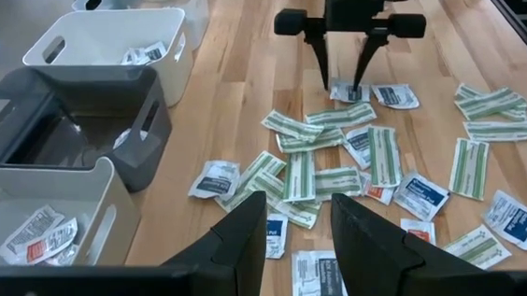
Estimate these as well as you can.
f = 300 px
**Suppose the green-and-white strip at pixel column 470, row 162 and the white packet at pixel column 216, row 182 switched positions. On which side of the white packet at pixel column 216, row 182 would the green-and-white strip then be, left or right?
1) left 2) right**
1

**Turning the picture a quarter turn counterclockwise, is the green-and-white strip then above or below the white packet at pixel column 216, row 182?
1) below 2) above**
2

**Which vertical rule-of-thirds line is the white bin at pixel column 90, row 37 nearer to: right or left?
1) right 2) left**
2

